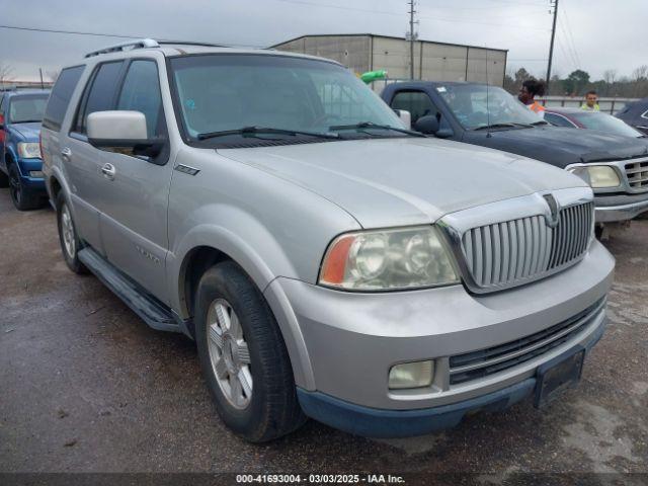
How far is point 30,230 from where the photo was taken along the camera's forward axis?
696cm

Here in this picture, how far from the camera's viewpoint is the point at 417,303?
1888mm

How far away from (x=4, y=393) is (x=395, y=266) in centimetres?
245

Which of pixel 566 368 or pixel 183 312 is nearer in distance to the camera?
pixel 566 368

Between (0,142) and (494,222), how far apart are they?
9.59 metres

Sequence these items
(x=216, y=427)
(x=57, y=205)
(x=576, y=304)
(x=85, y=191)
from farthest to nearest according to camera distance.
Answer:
(x=57, y=205)
(x=85, y=191)
(x=216, y=427)
(x=576, y=304)

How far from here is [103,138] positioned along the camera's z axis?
272cm

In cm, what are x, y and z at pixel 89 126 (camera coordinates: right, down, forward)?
(-121, -60, 273)

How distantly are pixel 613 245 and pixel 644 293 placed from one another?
163 centimetres

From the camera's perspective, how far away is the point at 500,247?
6.75ft

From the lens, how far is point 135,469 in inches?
93.8

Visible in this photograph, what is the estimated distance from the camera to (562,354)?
2240 mm

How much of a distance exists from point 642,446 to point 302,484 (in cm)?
163

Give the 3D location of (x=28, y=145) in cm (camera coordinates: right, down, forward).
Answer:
(-428, -142, 771)

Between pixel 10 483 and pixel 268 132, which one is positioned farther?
pixel 268 132

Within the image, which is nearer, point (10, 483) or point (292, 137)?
point (10, 483)

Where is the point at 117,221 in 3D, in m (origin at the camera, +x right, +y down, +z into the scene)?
(-1.34, -0.14, 3.46)

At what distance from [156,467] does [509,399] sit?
5.15ft

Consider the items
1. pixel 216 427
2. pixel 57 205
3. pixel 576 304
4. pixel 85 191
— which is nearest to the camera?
pixel 576 304

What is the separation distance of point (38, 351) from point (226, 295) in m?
1.95

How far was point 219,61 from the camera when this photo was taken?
321 cm

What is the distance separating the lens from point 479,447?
2537 mm

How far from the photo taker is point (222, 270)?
2385mm
